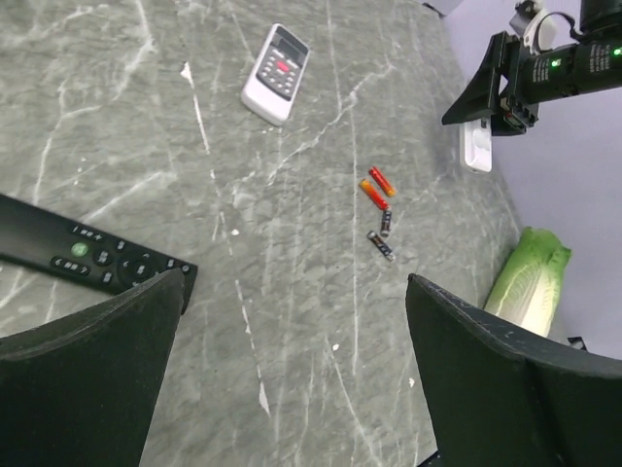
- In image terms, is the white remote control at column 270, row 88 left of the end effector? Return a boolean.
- True
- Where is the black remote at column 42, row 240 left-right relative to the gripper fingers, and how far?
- Left 16.3 cm
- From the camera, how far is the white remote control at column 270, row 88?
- Roughly 39.8 cm
